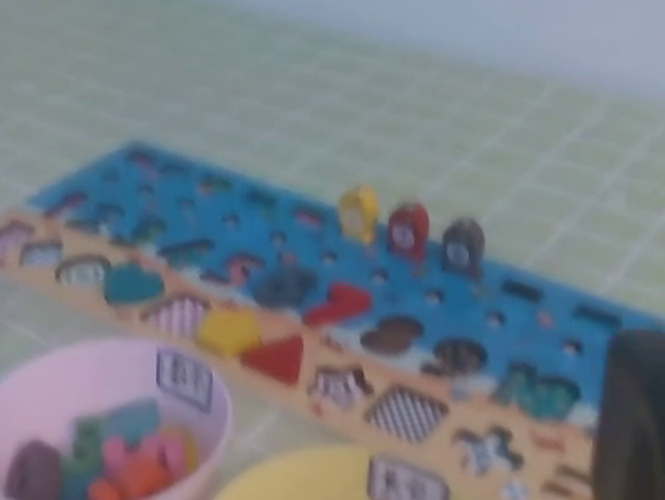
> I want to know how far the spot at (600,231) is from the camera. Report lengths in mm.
720 mm
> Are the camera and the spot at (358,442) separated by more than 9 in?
yes
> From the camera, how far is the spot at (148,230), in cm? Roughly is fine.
72 cm
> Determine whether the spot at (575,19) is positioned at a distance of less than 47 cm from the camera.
no
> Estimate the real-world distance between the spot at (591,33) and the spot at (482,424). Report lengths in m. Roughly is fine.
0.42 m
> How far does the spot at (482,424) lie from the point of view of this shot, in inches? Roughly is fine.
22 in
